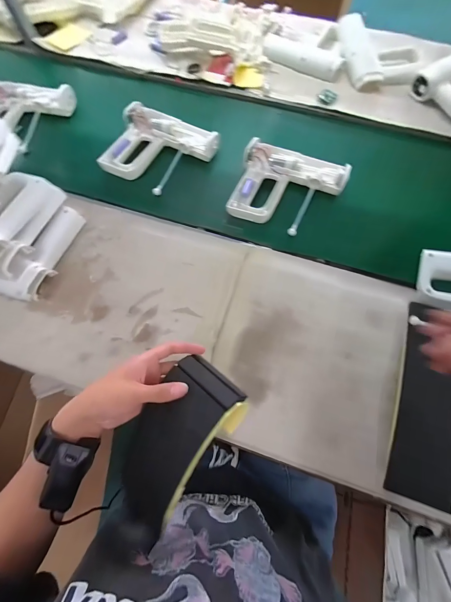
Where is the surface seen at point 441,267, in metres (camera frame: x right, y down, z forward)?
(0.360, -0.056, 0.465)

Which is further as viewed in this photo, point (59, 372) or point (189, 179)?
point (189, 179)

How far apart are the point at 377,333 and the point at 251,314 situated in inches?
8.45

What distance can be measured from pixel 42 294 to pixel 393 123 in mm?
878

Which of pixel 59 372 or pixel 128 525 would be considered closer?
pixel 128 525

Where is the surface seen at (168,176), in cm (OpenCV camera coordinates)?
(-12.7, -27.5, 61.7)

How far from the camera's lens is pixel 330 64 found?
690mm

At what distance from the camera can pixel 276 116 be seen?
2.261ft

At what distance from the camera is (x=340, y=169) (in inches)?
22.55

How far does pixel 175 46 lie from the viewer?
2.343 feet

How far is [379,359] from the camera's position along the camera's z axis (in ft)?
1.50

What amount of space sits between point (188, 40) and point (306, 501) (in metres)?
1.04

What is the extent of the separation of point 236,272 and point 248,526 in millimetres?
393

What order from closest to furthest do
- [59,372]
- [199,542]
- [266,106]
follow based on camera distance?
[199,542], [59,372], [266,106]

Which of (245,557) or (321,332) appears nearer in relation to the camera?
(245,557)

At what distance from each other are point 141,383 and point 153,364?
3.4 centimetres

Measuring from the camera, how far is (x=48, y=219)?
1.626ft

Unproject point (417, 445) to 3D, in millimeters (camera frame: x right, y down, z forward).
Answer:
(318, 240, 463)

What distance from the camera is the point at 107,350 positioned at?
0.48m

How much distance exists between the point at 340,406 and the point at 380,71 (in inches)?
30.84

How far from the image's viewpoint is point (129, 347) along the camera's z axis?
0.48 meters

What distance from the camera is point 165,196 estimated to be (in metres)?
0.61

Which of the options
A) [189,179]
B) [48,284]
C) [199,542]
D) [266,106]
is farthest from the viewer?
[266,106]
